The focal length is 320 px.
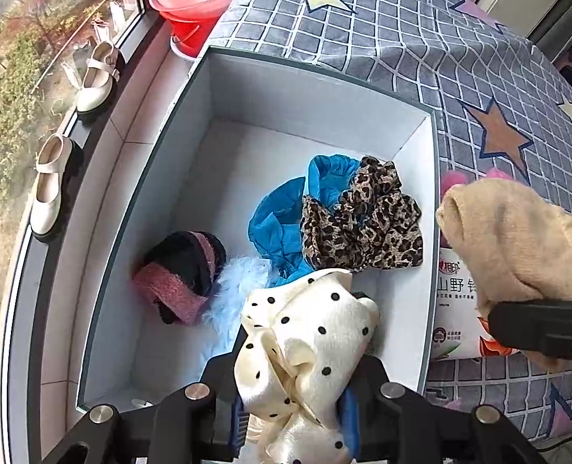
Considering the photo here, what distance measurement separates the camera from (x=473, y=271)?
3.26 inches

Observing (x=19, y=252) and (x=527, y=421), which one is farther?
(x=19, y=252)

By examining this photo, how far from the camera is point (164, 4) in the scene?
67.6 centimetres

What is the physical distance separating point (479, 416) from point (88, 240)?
894mm

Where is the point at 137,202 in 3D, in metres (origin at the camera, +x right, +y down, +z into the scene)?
(-0.092, -0.019, 0.184)

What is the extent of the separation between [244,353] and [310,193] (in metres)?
0.187

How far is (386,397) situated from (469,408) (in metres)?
0.273

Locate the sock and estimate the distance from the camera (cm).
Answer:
(516, 249), 7.9 cm

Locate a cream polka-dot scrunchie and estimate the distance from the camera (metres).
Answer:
(302, 364), 0.076 metres

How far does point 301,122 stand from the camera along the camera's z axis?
301 millimetres

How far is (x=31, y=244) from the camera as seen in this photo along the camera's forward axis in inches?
22.36

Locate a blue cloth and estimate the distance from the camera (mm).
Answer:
(291,212), 252 mm

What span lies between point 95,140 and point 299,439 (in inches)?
33.96

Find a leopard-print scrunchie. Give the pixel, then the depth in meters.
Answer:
(364,223), 0.223 meters

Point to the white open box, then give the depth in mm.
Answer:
(302, 103), 276 mm

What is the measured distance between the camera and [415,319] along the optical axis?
0.649 ft

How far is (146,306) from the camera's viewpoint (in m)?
0.242

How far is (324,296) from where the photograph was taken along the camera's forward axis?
0.083 metres

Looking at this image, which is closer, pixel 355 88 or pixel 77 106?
pixel 355 88

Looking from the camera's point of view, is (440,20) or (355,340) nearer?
(355,340)

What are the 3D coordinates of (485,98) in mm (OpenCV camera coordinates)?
(312, -216, 405)

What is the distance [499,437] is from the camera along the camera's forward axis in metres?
0.050
